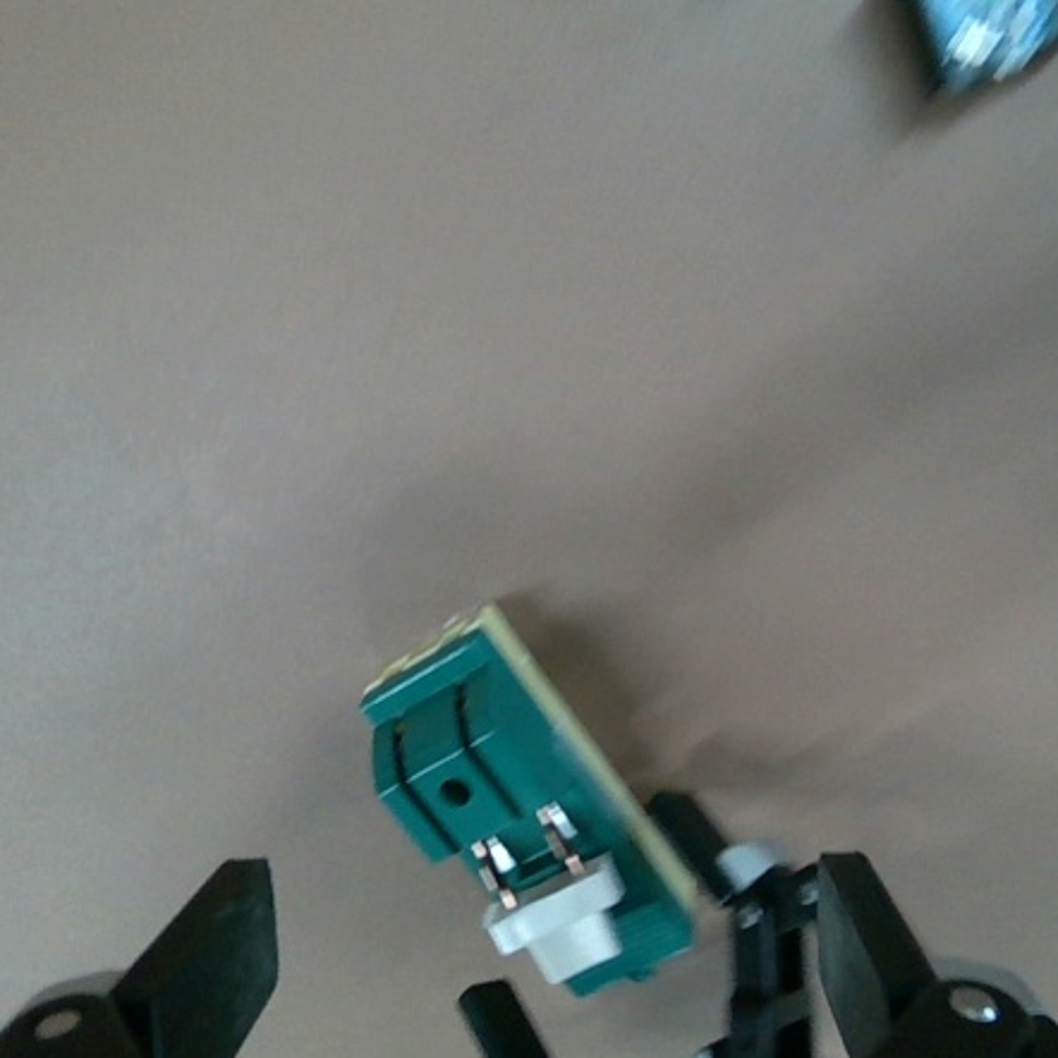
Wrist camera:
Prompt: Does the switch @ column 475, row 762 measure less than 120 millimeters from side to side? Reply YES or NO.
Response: YES

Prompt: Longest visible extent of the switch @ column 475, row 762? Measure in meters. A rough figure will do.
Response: 0.12

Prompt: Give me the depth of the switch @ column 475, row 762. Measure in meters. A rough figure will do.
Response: 0.24

